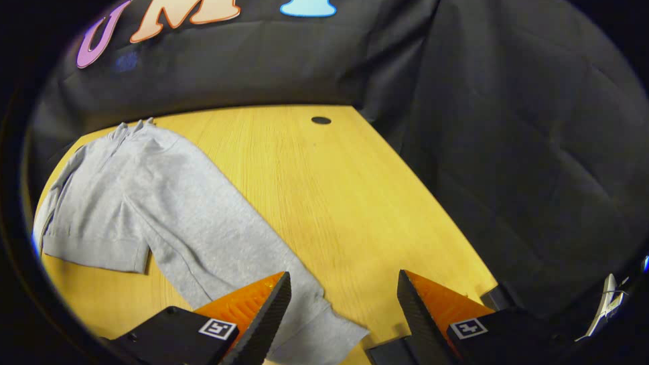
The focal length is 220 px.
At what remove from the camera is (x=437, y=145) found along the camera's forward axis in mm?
711

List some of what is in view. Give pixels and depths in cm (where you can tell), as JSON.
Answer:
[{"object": "small dark box", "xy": [395, 359]}, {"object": "grey zip-neck garment", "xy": [111, 199]}, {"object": "wooden table", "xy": [332, 199], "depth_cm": 34.6}]

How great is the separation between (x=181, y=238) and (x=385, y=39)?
0.836 m

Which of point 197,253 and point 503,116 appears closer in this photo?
point 197,253

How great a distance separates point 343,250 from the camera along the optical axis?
0.270 metres

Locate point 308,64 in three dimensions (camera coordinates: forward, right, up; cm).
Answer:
(58.4, -6.1, 42.1)

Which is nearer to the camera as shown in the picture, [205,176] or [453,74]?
[205,176]

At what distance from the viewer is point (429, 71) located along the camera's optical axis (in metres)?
0.647

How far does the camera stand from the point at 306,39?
1.708ft

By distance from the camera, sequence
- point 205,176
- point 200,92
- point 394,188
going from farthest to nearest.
point 200,92, point 394,188, point 205,176

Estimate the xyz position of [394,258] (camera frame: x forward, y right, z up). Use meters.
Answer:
(0.265, 0.093, -0.119)

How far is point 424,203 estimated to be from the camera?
364 millimetres

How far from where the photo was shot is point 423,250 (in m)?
0.280

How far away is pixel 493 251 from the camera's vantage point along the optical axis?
54.0 centimetres

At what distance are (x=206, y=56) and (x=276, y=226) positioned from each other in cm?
60.9

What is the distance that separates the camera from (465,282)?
9.13 inches

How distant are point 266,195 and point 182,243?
0.517ft

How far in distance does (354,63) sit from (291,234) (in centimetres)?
64.4
